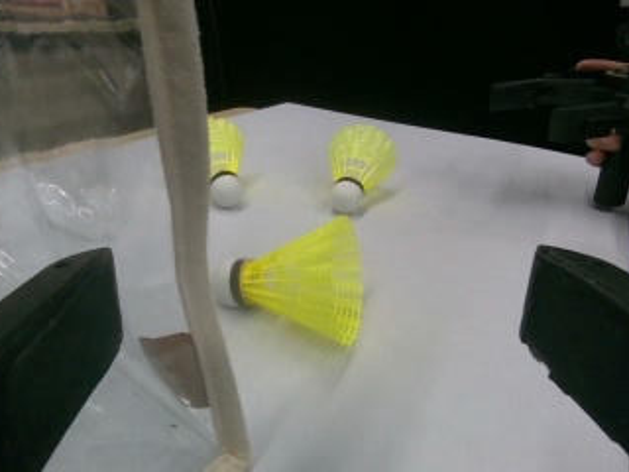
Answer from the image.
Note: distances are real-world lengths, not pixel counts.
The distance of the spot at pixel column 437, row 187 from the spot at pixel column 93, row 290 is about 39.4 centimeters.
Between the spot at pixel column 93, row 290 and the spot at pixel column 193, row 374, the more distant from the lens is the spot at pixel column 193, row 374.
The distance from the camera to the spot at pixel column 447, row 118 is 85.2 centimeters.
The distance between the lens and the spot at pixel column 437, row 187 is 43.0 centimeters.
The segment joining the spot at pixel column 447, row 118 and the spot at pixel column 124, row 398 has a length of 81.2 centimeters.
